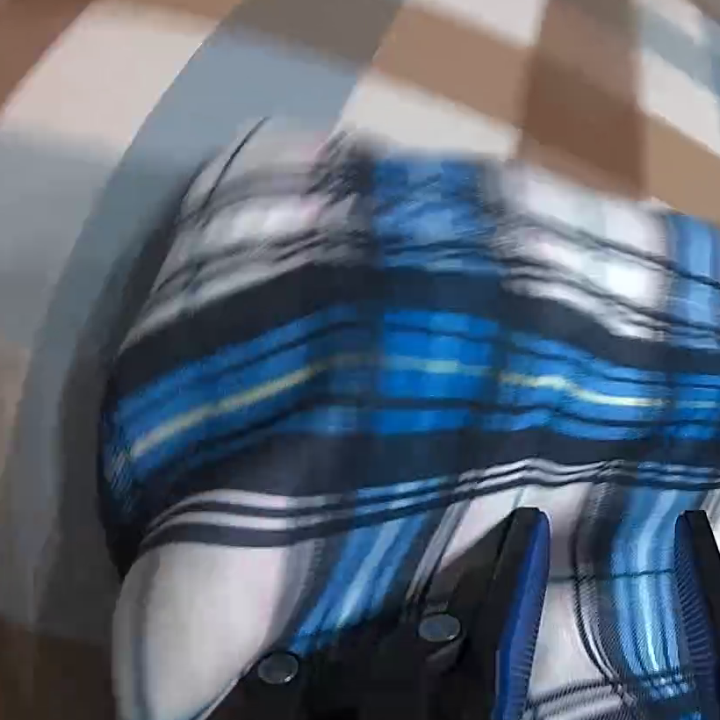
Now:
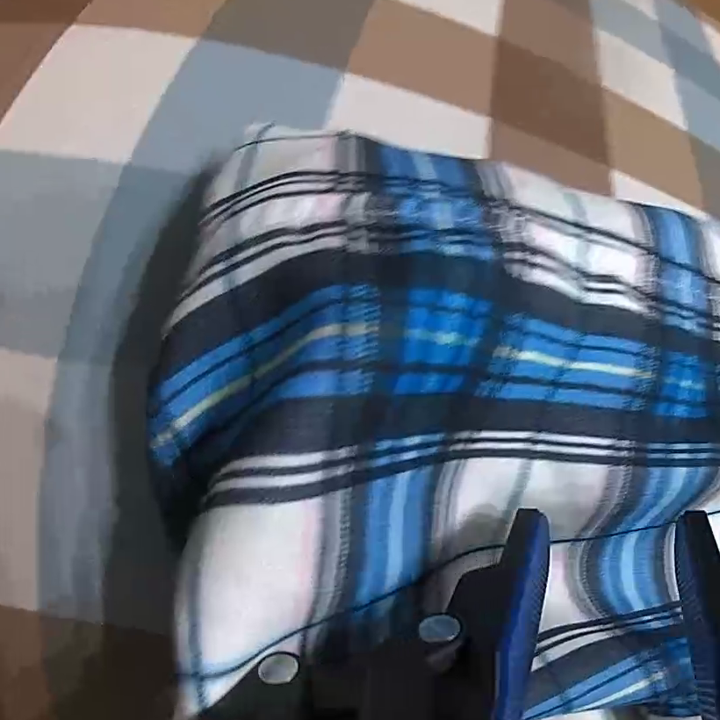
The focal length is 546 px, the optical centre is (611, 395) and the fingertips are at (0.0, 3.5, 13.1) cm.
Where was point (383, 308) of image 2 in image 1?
[364, 331]
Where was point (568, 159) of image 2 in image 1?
[597, 178]
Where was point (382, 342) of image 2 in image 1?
[365, 371]
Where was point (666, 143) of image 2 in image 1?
[707, 173]
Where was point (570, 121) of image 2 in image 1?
[604, 142]
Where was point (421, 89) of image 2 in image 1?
[446, 98]
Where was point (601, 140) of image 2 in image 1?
[636, 165]
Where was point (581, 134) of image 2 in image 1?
[616, 157]
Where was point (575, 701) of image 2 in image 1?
out of view
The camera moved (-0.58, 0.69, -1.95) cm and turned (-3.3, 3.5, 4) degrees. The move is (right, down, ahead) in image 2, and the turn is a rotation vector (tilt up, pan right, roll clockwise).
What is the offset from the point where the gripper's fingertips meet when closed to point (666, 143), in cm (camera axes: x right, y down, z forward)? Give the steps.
Match in image 1: (707, 173)
Lens distortion: too large to triangulate
Depth by eye ≈ 29.8 cm
Right of the camera ≈ 3.2 cm
Down from the camera ≈ -15.0 cm
From the fingertips = (right, down, depth) - fingertips = (3.2, -15.0, 29.8) - (0.0, 3.5, 13.1) = (3.2, -18.5, 16.7) cm
Between the fingers? no
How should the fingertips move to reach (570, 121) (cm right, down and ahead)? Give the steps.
Match in image 1: (604, 142)
Lens distortion: too large to triangulate
Depth by eye ≈ 24.9 cm
Right of the camera ≈ -2.1 cm
Down from the camera ≈ -13.8 cm
From the fingertips = (right, down, depth) - fingertips = (-2.1, -13.8, 24.9) - (0.0, 3.5, 13.1) = (-2.1, -17.3, 11.8) cm
Between the fingers? no
